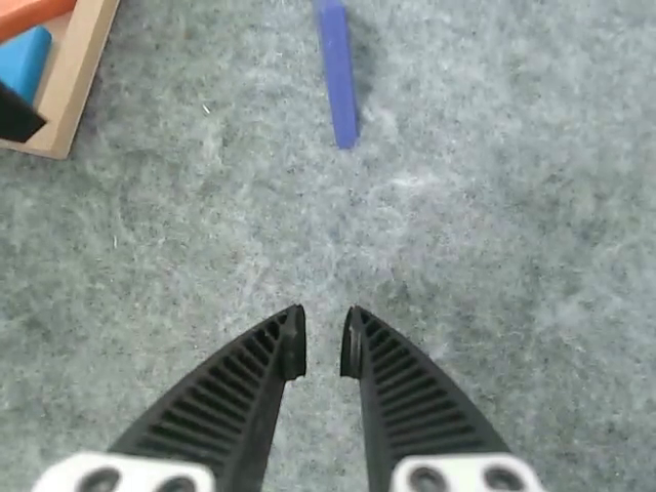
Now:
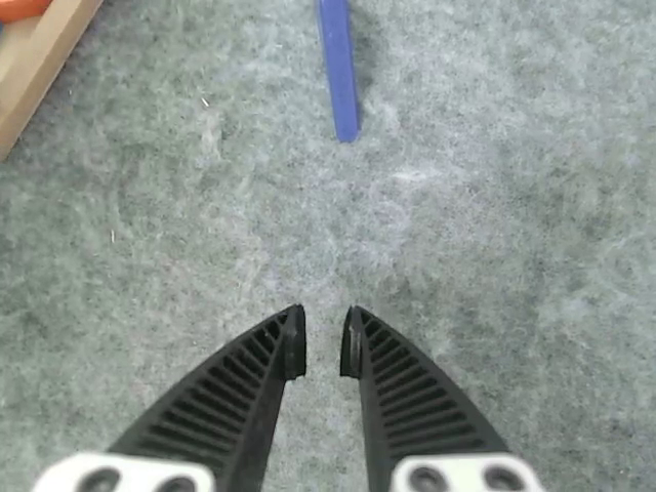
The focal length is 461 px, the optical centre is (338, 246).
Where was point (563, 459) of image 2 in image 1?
[559, 462]
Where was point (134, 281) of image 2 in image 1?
[136, 285]
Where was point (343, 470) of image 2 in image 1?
[342, 473]
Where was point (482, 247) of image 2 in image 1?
[479, 252]
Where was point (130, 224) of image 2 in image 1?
[132, 230]
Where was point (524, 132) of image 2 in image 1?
[520, 139]
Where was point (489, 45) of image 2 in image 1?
[486, 53]
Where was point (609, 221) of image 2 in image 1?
[604, 227]
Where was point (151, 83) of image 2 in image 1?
[153, 91]
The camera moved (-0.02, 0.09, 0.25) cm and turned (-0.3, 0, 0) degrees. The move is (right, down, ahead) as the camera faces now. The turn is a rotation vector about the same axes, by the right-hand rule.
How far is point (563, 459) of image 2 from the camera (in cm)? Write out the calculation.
In image 1: (559, 462)
Lens distortion: small
Without the rotation = (559, 462) rotated by (0.3, 0, 0) degrees = (558, 459)
Shift in x = 558 - 563 = -5 px, too small to triangulate
Depth ~ 15.9 cm
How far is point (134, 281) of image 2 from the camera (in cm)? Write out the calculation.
In image 1: (136, 285)
Lens distortion: small
Without the rotation = (136, 285) rotated by (0.3, 0, 0) degrees = (136, 283)
Shift in x = 136 - 134 = 2 px, too small to triangulate
Depth ~ 16.3 cm
